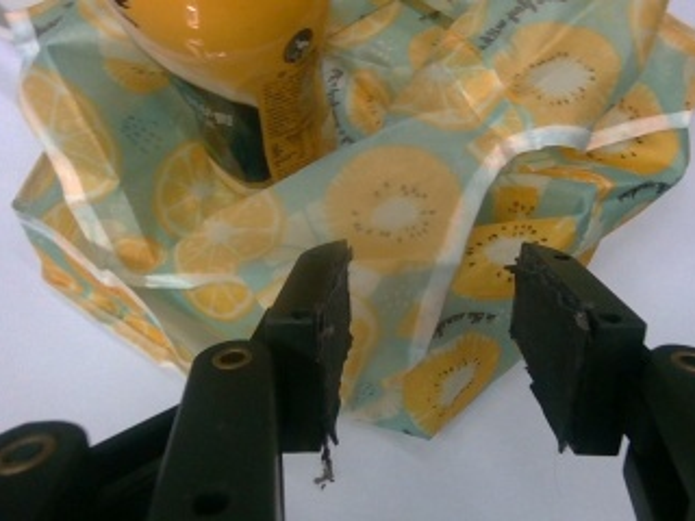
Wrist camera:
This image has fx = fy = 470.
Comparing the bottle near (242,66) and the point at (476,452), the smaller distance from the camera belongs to the bottle near (242,66).
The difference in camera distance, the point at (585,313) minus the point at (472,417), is -140 mm.
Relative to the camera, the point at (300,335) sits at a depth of 75 mm.
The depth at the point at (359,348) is 162 mm.
